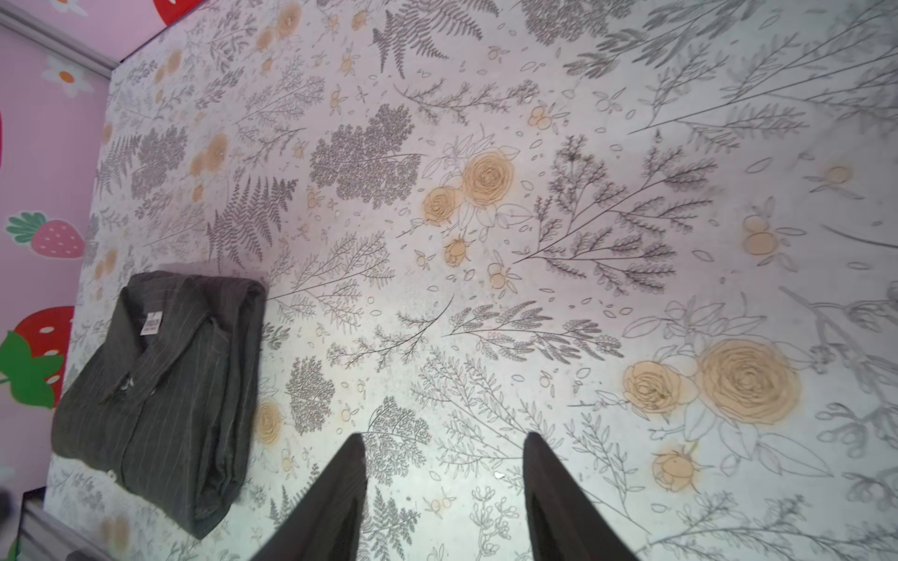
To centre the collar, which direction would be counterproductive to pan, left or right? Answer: right
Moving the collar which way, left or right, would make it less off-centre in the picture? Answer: right
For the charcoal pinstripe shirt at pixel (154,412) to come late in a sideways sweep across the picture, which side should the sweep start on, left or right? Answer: right
